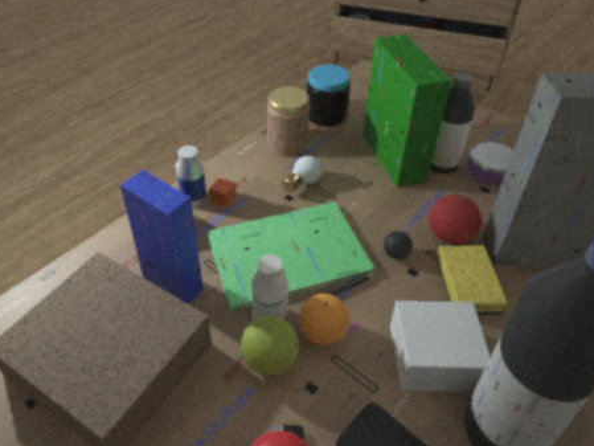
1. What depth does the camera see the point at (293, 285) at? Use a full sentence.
Along the camera's viewing axis, the point at (293, 285) is 77.7 centimetres out.
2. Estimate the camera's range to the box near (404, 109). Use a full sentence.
Measured from the camera, the box near (404, 109) is 85.2 centimetres away.
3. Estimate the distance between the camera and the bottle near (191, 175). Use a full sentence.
The bottle near (191, 175) appears at a camera distance of 84.2 centimetres.
